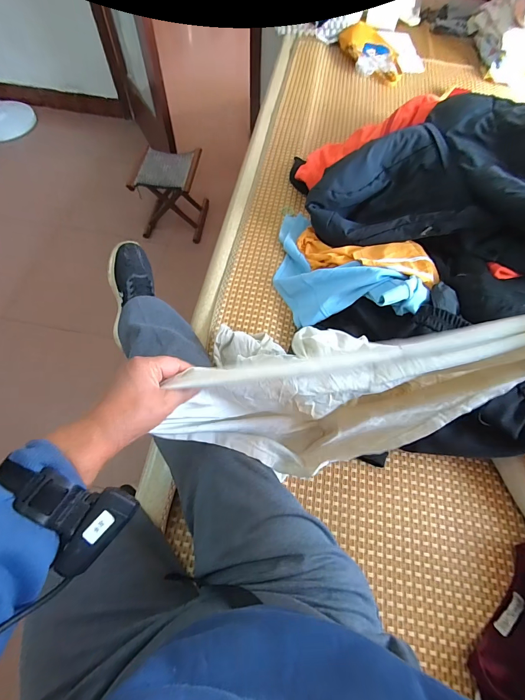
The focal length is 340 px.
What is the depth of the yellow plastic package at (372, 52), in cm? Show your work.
Opposite edges: (346, 28), (395, 83)
Physical size ≈ 28.3 cm
Size in pixels = √((395 − 346)² + (83 − 28)²) = 74 px
Depth = focal length × physical size / size in pixels = 340 × 28.3 / 74 = 130.0 cm
